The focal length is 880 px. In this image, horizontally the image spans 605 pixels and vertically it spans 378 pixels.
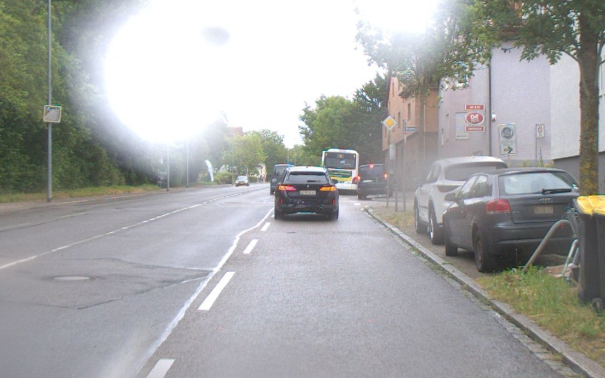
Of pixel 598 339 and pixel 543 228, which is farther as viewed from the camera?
pixel 543 228

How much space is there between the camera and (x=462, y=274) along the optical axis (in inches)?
489

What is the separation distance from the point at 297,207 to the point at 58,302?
51.8 ft

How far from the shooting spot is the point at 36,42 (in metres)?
40.4

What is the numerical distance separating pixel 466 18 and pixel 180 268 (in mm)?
14352

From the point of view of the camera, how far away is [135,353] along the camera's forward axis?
705 centimetres

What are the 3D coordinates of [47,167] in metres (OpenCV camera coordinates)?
(-13.87, -1.15, 48.69)

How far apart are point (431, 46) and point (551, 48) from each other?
13.7 meters

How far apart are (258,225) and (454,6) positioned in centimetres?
806

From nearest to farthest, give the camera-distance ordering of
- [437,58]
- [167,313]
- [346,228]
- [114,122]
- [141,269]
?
1. [167,313]
2. [141,269]
3. [346,228]
4. [437,58]
5. [114,122]

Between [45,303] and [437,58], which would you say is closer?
[45,303]

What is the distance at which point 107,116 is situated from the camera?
2321 inches

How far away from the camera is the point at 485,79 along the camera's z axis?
147 ft

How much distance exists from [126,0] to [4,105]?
74.2ft

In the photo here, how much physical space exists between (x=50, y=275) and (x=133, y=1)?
48833 mm

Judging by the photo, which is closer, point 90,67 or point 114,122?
point 90,67

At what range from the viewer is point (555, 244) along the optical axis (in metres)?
12.3

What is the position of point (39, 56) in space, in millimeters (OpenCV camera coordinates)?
(-12022, -5763, 40694)

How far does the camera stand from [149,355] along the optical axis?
7.04 meters

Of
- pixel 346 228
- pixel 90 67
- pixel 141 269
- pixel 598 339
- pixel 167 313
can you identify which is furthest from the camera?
pixel 90 67

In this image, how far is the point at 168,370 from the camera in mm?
6702

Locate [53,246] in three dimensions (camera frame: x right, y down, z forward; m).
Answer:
(-4.29, 0.95, 15.42)

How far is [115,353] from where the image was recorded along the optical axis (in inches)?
276
